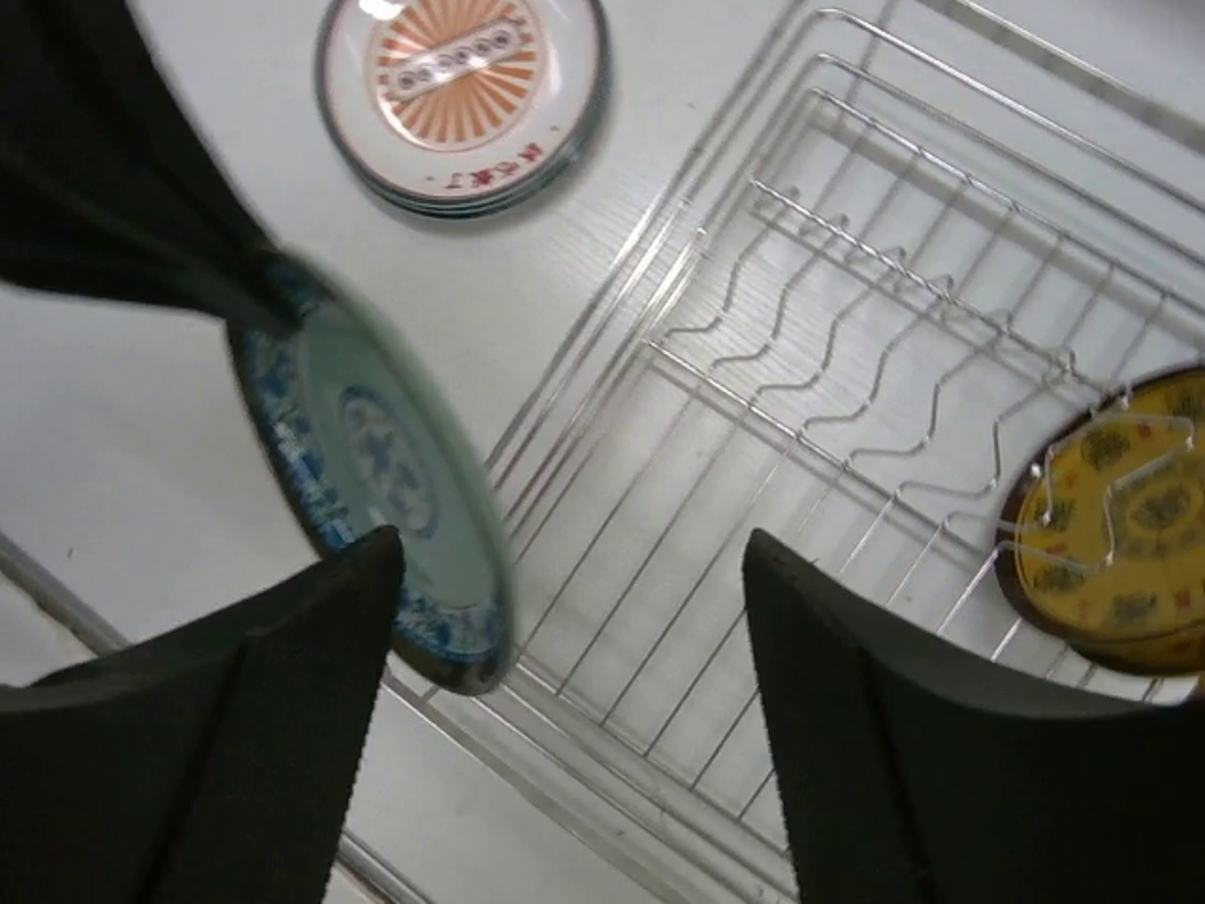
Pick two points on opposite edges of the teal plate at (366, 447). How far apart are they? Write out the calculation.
Real size ≈ 13.1 cm
Edges: (298, 334), (500, 680)
Apparent size = √((500 − 298)² + (680 − 334)²) = 401 px
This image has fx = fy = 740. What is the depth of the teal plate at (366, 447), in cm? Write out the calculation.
Distance from the camera = focal length × real size / apparent size = 740 × 13.1 / 401 = 24.2 cm
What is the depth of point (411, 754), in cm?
45.0
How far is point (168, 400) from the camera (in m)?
0.481
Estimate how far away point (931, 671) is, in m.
0.079
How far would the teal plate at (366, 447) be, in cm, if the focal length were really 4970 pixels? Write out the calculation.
Distance from the camera = focal length × real size / apparent size = 4970 × 13.1 / 401 = 162.4 cm
